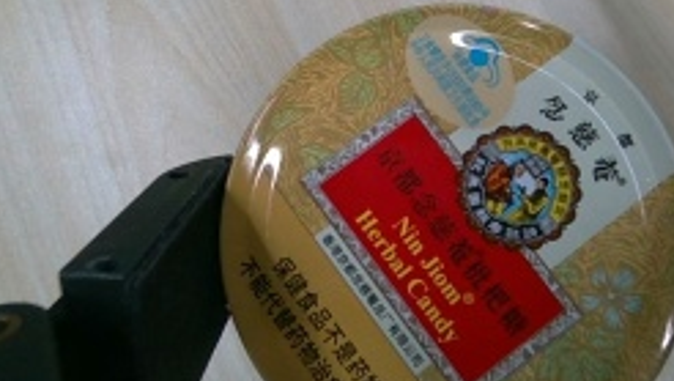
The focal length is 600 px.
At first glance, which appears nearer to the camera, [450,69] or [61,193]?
[450,69]

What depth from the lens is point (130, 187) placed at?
156mm

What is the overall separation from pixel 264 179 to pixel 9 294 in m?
0.11

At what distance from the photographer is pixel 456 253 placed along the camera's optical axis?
73 mm

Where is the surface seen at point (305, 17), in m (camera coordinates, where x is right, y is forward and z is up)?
(-0.008, 0.156, 0.046)

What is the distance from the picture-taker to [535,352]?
0.07 metres

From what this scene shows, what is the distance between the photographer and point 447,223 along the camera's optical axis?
0.07 metres

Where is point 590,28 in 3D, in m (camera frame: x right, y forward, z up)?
(0.067, 0.149, 0.042)

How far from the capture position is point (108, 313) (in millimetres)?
65

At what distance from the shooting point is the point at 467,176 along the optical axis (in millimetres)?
73

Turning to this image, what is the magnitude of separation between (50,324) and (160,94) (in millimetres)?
101

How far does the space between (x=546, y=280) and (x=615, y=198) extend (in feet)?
0.04

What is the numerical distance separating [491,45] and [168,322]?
0.169 feet

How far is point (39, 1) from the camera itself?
6.46 inches

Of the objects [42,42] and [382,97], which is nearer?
[382,97]

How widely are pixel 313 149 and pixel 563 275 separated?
3.4 cm

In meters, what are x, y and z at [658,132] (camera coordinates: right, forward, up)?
(0.041, 0.072, 0.007)

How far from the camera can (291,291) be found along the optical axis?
7.5 centimetres

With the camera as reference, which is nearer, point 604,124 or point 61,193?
point 604,124

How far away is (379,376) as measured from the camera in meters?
0.07

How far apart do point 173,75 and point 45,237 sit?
52 mm
